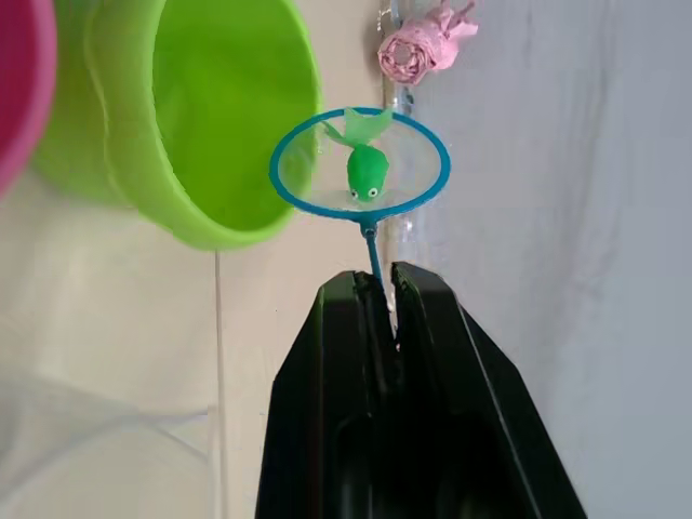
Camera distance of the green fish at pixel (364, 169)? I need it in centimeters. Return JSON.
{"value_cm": 17.5}
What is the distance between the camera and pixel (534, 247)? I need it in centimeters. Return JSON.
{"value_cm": 60.1}
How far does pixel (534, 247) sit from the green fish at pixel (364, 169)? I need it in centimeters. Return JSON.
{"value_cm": 49.9}
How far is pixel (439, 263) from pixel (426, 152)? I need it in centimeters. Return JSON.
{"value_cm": 49.2}
